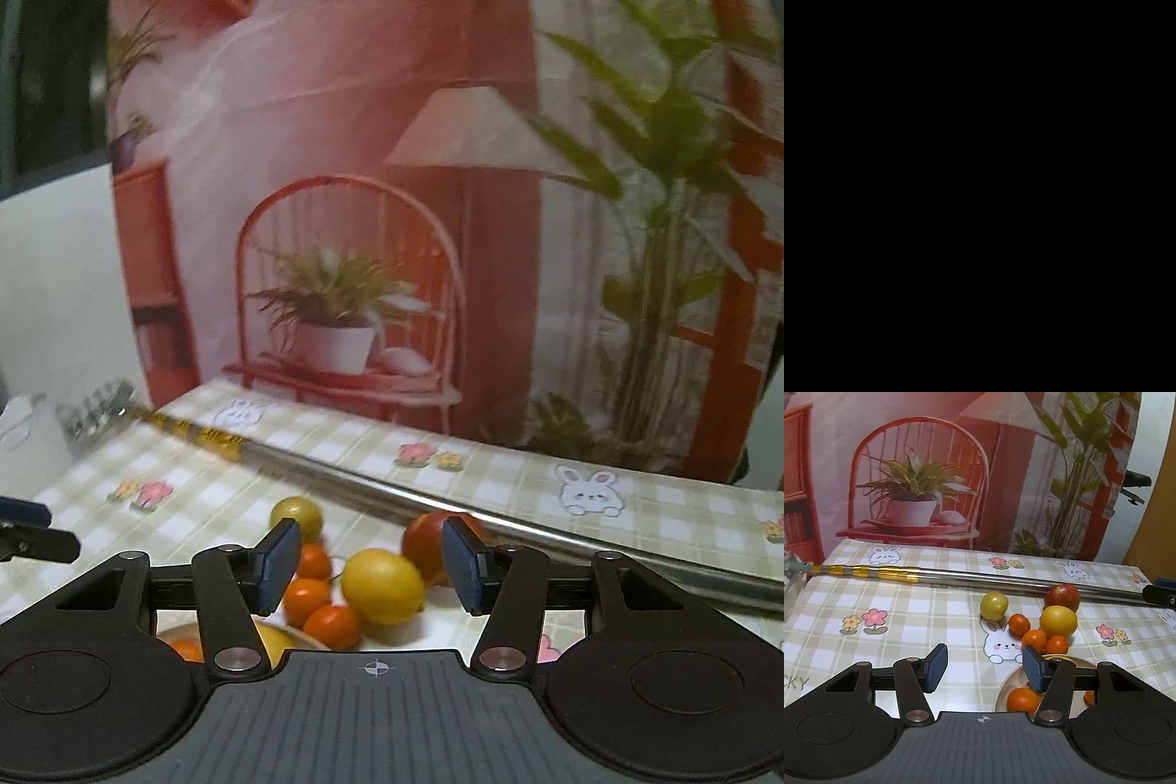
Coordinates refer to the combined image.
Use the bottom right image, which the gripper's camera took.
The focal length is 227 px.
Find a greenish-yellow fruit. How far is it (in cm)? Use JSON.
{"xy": [993, 605], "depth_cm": 33.1}
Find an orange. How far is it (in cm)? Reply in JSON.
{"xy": [1022, 699], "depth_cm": 22.3}
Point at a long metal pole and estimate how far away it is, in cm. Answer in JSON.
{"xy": [988, 578], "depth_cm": 40.0}
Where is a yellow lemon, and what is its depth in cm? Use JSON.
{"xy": [1058, 621], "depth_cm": 31.4}
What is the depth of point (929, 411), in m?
0.417
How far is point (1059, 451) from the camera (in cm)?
54.2
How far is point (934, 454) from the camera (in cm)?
50.0
